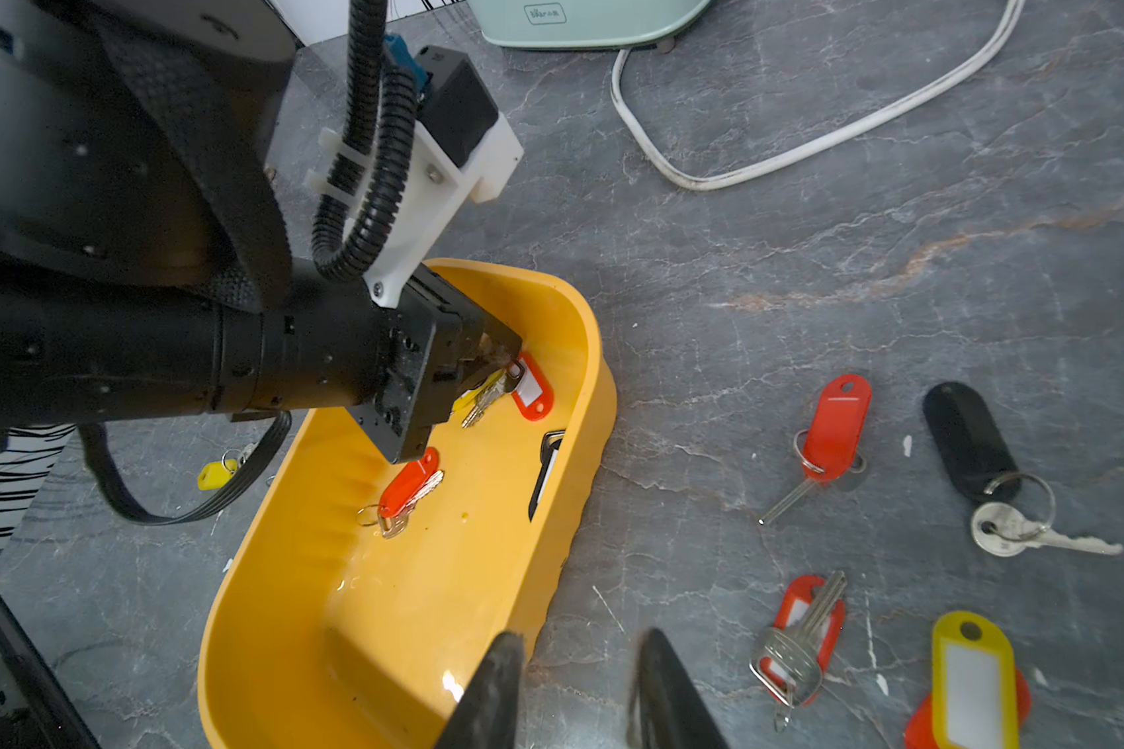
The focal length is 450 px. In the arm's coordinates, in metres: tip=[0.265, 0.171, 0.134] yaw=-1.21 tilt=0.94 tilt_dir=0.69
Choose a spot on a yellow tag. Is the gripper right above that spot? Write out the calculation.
Yellow tag: at (972, 658)
Spot straight below the gripper: (692, 615)
Error right in the image ≈ 0.099 m
Error up in the image ≈ -0.010 m
Image right, in the arm's axes = (cos(yaw), sin(yaw)) = (cos(-1.21), sin(-1.21)) = (0.353, -0.936)
Image up, in the arm's axes = (-sin(yaw), cos(yaw)) = (0.936, 0.353)
Move = error right × image right + error up × image up = 0.099 × (0.353, -0.936) + (-0.010) × (0.936, 0.353) = (0.026, -0.096) m
Goal = tip + move = (0.265, 0.171) + (0.026, -0.096) = (0.291, 0.075) m
Distance to move = √(0.026² + (-0.096)²) = 0.099 m
Lined up (within 0.02 m)? 0.099 ≥ 0.02, so no
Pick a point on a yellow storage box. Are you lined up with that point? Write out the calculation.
Yellow storage box: at (355, 624)
Spot straight below the gripper: (692, 615)
Error right in the image ≈ -0.199 m
Error up in the image ≈ -0.010 m
Image right, in the arm's axes = (cos(yaw), sin(yaw)) = (cos(-1.21), sin(-1.21)) = (0.353, -0.936)
Image up, in the arm's axes = (-sin(yaw), cos(yaw)) = (0.936, 0.353)
Move = error right × image right + error up × image up = -0.199 × (0.353, -0.936) + (-0.010) × (0.936, 0.353) = (-0.080, 0.183) m
Goal = tip + move = (0.265, 0.171) + (-0.080, 0.183) = (0.185, 0.354) m
Distance to move = √((-0.080)² + 0.183²) = 0.200 m
Lined up (within 0.02 m)? 0.200 ≥ 0.02, so no
